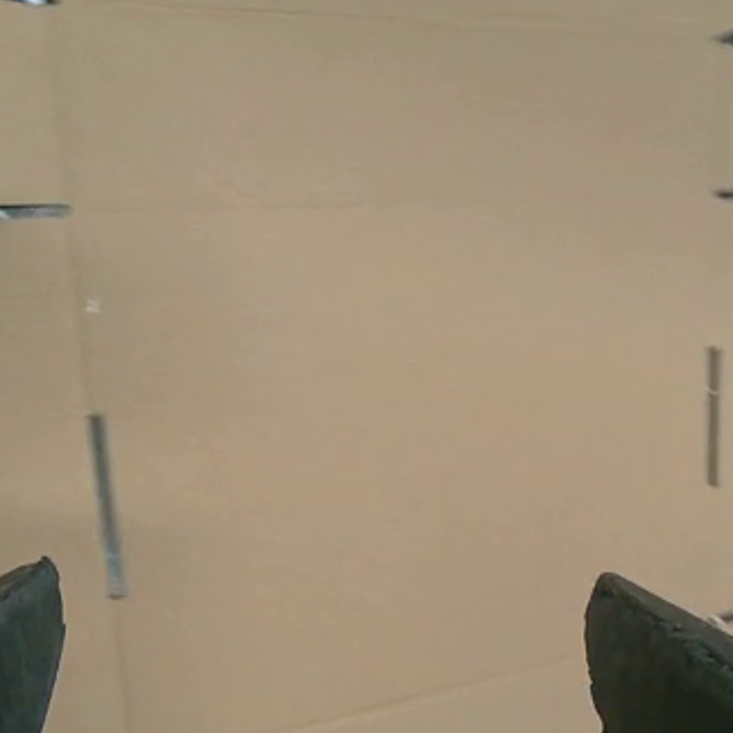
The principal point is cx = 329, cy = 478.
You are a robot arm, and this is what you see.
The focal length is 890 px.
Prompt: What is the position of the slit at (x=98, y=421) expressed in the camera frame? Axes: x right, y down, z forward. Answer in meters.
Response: [-0.072, -0.018, 0.277]

